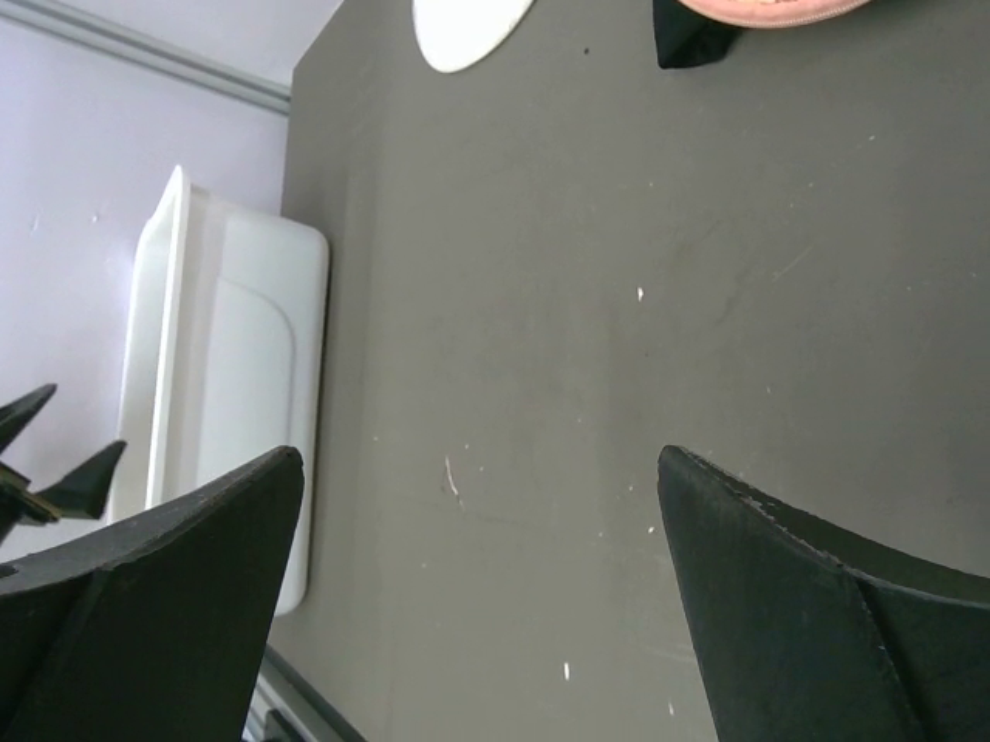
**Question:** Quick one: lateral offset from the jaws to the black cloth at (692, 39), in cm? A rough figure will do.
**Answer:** Probably 9 centimeters right.

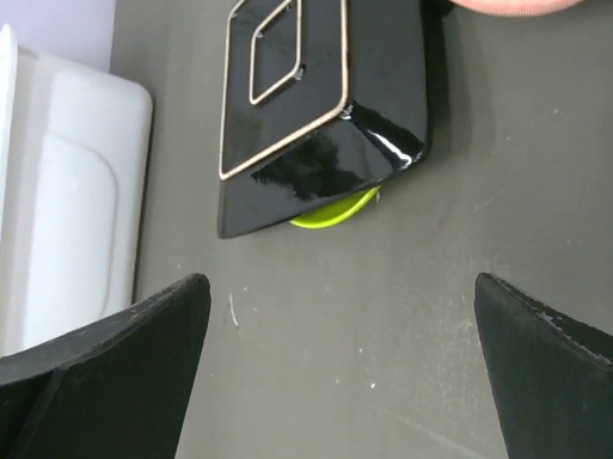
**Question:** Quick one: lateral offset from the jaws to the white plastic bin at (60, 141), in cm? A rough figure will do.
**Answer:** Probably 29 centimeters left.

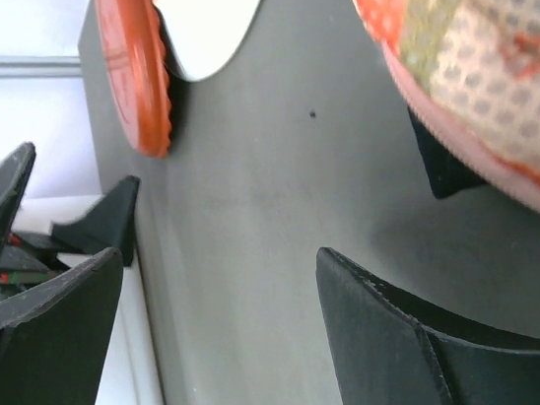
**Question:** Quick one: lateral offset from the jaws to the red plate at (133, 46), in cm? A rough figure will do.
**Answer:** Probably 6 centimeters left.

